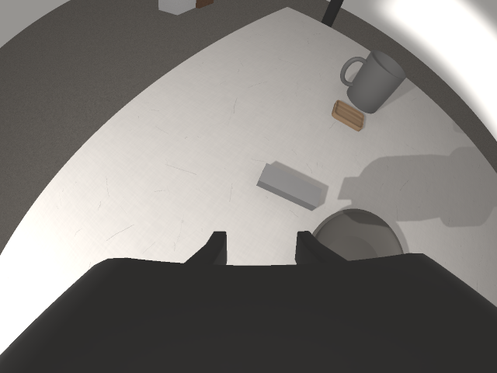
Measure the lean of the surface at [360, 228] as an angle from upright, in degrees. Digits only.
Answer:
64
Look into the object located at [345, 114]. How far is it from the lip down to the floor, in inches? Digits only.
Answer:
0.3
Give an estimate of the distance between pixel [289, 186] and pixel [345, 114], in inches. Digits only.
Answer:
8.6
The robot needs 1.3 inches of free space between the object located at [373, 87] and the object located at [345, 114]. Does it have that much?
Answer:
No
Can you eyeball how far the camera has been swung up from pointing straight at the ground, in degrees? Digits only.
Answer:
26
